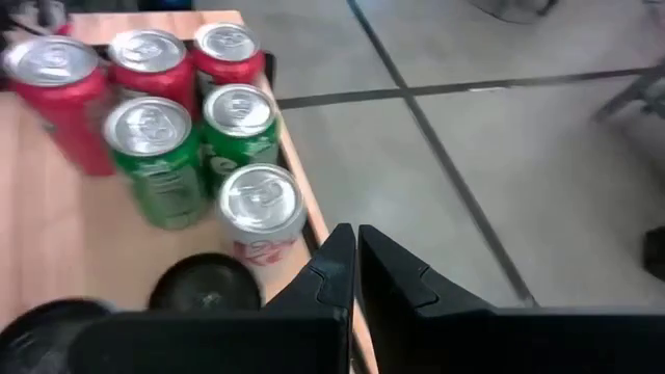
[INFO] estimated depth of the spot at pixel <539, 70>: 2.47 m
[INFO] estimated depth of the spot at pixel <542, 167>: 1.94 m
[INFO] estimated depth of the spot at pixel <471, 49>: 2.43 m
